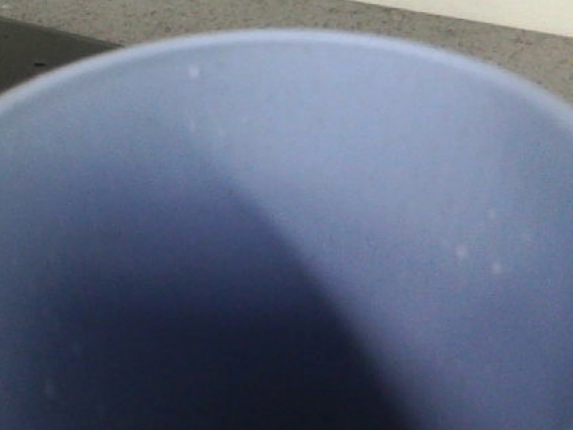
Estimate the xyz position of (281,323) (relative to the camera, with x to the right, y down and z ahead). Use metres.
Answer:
(-0.001, 0.022, 0.134)

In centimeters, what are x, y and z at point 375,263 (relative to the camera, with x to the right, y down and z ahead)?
(1.6, 0.9, 12.2)

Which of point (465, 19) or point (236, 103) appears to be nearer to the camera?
point (236, 103)

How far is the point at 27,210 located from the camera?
3.93 inches

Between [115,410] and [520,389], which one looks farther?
[115,410]

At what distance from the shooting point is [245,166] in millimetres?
120

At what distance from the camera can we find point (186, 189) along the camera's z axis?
117mm

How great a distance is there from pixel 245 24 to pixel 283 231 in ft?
0.816

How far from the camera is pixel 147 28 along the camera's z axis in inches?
13.68

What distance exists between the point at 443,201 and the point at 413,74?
0.071 feet

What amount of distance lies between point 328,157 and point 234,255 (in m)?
0.026

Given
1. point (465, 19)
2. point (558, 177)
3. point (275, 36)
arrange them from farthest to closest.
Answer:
point (465, 19) > point (275, 36) > point (558, 177)

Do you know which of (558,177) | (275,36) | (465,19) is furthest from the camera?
(465,19)

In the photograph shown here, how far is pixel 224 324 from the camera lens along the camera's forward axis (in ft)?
0.431

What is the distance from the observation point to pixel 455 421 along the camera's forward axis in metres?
0.113

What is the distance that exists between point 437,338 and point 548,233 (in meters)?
0.032

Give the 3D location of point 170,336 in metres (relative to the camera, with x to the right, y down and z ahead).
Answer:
(-0.022, 0.023, 0.126)

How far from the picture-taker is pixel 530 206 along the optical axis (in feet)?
0.317

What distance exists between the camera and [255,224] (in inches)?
4.91

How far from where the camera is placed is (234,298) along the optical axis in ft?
0.426

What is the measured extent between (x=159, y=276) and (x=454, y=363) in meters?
0.054

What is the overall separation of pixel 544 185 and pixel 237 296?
0.062 meters

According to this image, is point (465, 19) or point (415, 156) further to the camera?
point (465, 19)
